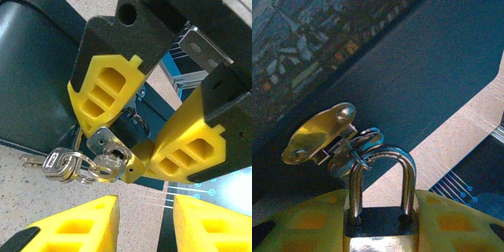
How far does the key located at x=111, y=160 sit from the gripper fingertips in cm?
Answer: approximately 2.6 centimetres
